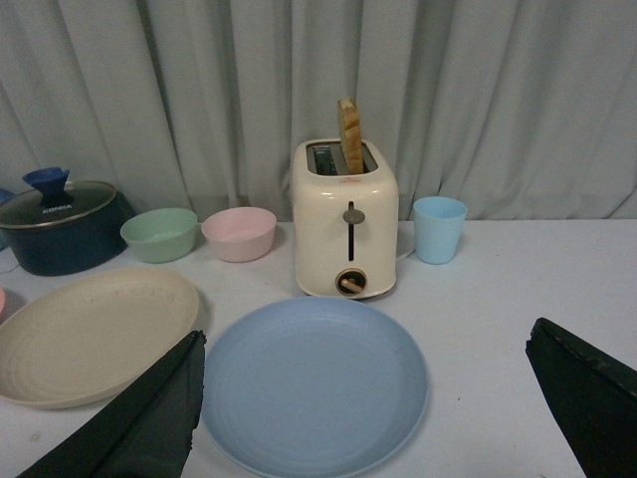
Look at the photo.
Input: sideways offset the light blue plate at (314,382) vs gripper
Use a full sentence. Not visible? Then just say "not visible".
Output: The left-right offset of the light blue plate at (314,382) with respect to the end effector is 0.014 m to the left.
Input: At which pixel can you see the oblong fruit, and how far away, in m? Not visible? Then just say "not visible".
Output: not visible
